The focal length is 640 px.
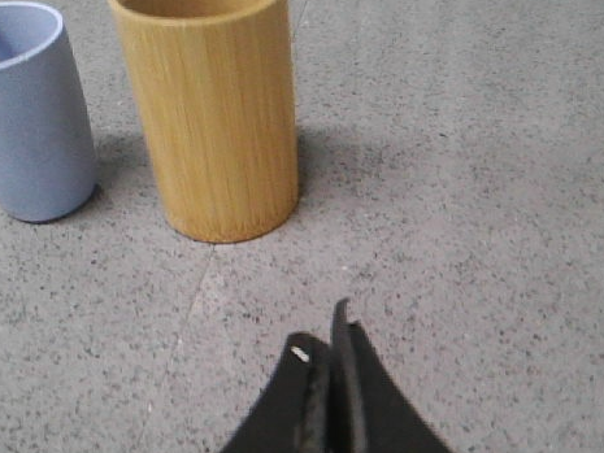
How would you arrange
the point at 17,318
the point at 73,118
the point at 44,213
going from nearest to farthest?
1. the point at 17,318
2. the point at 73,118
3. the point at 44,213

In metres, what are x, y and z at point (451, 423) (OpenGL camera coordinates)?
(0.062, -0.081, -0.266)

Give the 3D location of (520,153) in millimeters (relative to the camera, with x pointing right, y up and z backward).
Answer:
(136, 45, -396)

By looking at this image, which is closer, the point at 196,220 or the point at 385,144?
the point at 196,220

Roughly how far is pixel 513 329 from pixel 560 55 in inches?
10.79

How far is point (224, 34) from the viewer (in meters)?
0.270

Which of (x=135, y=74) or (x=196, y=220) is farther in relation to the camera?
(x=196, y=220)

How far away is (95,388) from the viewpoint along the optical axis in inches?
11.42

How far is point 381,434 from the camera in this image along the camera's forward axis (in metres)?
0.080

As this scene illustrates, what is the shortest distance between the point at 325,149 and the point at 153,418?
7.98 inches

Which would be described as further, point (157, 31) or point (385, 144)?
point (385, 144)

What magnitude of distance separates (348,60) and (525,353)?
11.29 inches

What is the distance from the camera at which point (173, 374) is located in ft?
0.960

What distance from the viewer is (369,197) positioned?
37.4 cm

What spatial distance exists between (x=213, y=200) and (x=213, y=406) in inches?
4.11

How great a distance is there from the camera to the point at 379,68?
1.586 ft

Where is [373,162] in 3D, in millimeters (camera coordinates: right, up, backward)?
(45, 40, -399)

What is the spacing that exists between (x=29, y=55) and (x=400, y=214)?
0.680 feet

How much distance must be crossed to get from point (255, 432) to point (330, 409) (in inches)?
0.73

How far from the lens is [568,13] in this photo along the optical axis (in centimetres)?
53.1

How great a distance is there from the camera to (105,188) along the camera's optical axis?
0.395m

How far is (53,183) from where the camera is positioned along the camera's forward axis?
35.5cm

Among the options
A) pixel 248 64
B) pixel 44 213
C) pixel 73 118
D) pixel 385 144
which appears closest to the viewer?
pixel 248 64
